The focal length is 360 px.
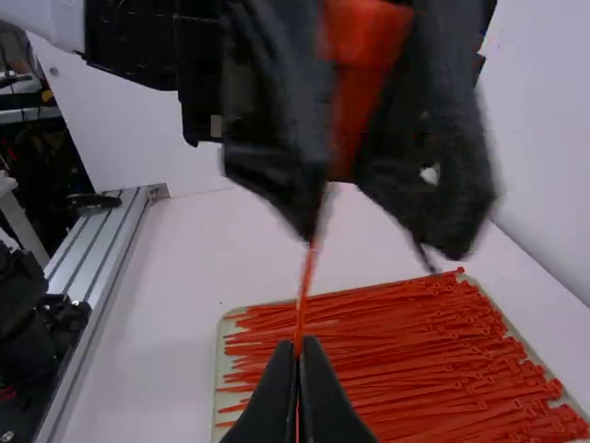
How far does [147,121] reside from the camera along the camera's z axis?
2.474 feet

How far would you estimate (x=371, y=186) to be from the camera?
12.8 cm

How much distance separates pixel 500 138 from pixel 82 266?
0.751 m

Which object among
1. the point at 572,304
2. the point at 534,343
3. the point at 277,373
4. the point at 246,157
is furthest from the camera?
the point at 572,304

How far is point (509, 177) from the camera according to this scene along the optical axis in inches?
24.75

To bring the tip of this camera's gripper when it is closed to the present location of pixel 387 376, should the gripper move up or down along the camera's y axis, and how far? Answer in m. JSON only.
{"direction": "down", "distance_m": 0.137}

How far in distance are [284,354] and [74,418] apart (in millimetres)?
456

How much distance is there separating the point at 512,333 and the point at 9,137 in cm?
192.3

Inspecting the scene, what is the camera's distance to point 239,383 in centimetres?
42.7

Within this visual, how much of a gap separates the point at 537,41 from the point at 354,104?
1.897 ft

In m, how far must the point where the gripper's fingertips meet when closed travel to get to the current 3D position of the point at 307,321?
0.409

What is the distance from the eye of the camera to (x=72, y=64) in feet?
2.229

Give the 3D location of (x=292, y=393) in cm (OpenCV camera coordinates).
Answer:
(-0.1, 3.1, 6.7)

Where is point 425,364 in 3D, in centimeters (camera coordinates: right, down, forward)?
(14.9, 16.0, 41.6)

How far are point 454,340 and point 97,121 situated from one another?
0.762m

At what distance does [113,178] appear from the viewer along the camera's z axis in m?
0.810

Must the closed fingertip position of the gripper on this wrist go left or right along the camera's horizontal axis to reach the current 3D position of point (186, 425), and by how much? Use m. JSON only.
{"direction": "left", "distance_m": 0.121}

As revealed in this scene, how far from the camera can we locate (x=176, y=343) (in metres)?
0.488

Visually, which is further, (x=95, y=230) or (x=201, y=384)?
(x=95, y=230)

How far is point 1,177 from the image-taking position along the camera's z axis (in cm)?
95.7

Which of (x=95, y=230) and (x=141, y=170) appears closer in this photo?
(x=95, y=230)

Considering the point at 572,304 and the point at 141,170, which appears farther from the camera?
the point at 141,170

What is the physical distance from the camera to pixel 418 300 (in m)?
0.502

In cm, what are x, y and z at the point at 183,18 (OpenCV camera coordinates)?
(-3.7, -6.9, 11.9)

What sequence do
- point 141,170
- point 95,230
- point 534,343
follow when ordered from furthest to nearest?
point 141,170, point 95,230, point 534,343

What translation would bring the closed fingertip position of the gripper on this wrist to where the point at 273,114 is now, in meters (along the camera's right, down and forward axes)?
(-0.007, -0.067, 0.011)

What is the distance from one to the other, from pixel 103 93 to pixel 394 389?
28.90 inches
